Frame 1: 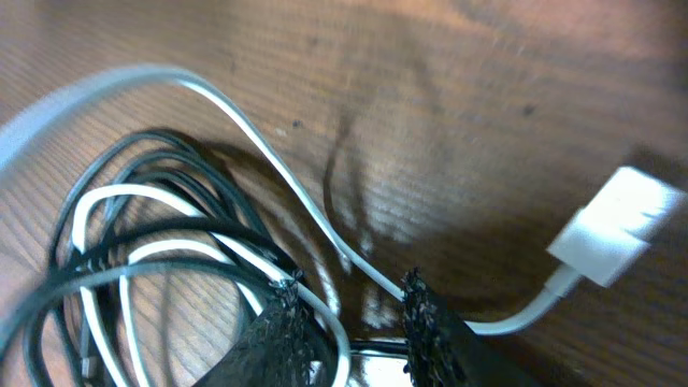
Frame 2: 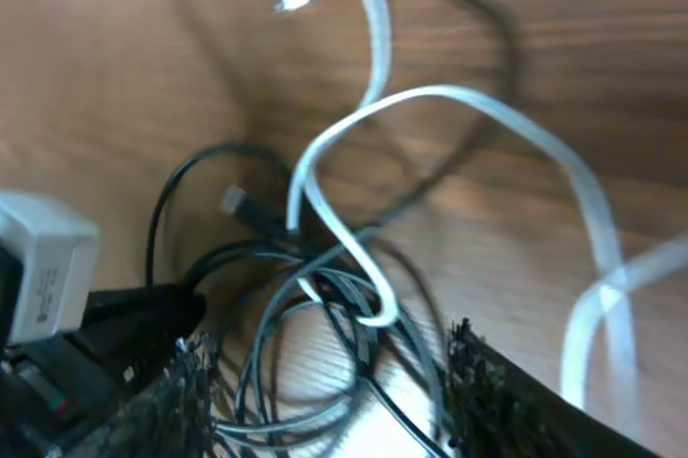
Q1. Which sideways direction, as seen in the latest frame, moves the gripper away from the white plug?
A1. right

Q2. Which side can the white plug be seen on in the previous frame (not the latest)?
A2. right

